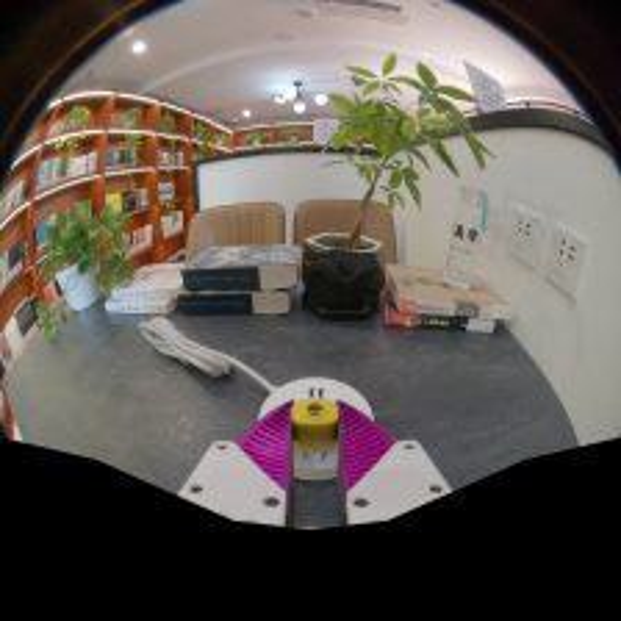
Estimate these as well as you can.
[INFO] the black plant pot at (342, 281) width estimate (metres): 0.12
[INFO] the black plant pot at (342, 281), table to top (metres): 0.12
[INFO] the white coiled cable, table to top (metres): 0.04
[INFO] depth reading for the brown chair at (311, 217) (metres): 0.87
